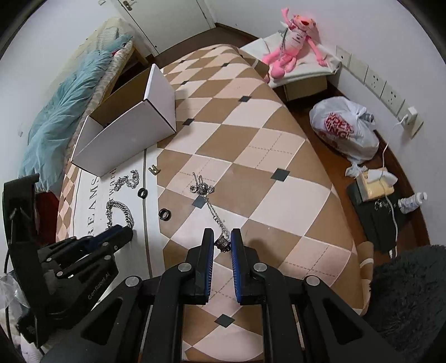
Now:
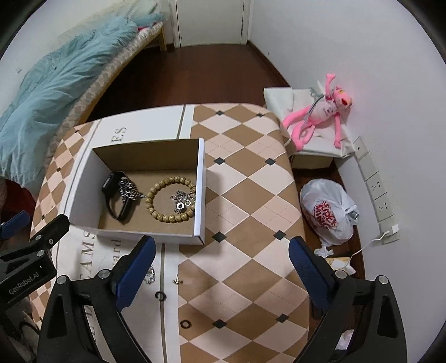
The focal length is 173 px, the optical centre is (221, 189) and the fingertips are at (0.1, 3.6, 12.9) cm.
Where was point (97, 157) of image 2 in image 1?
[92, 121]
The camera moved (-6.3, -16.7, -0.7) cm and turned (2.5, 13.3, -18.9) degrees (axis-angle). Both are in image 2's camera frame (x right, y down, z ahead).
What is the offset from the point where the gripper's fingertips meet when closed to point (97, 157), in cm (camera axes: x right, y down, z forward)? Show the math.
Match in image 1: (92, 121)
Lens distortion: too large to triangulate
Depth ≈ 21.6 cm
Right of the camera ≈ -19.6 cm
Down from the camera ≈ -5.1 cm
From the fingertips = (right, down, depth) - fingertips = (-19.6, -5.1, 21.6) - (0.1, 3.6, 12.9) = (-19.7, -8.7, 8.7) cm
Between the fingers? no
